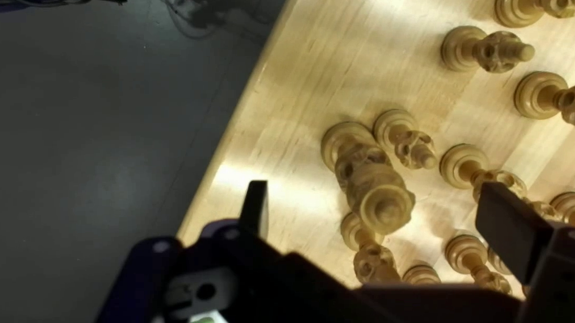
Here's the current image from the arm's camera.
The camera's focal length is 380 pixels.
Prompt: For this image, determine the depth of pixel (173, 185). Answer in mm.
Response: about 1409 millimetres

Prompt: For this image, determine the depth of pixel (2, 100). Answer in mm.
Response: about 1310 millimetres

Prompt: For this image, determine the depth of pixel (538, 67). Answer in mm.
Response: about 235 millimetres

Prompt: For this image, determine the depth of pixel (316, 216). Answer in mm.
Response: about 273 millimetres

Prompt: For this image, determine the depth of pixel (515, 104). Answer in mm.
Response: about 241 millimetres

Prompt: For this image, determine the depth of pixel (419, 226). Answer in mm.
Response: about 273 millimetres

